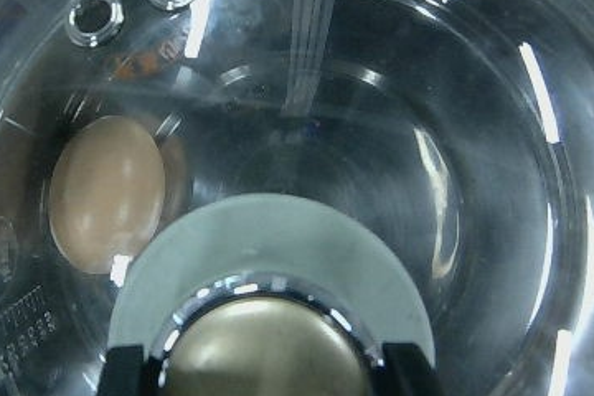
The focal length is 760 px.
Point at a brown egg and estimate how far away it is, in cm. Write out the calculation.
Position in the image: (108, 183)
Opposite edges: (107, 117), (107, 271)
Apparent size = 271 - 117 = 154 px
Actual size ~ 5.4 cm
Distance = focal length * actual size / apparent size = 760 * 5.4 / 154 = 26.6 cm
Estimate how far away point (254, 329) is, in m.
0.14
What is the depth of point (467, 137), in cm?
25.5
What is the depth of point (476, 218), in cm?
26.2
